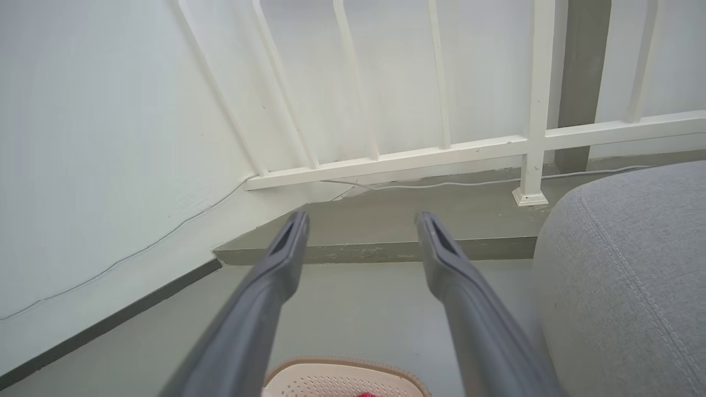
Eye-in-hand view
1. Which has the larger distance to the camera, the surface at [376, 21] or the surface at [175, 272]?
The surface at [175, 272]
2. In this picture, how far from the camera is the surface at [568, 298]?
308 millimetres
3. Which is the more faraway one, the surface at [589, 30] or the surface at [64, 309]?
The surface at [64, 309]
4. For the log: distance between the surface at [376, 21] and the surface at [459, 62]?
263 millimetres
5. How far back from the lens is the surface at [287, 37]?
819 millimetres
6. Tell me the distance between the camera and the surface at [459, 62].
771 millimetres
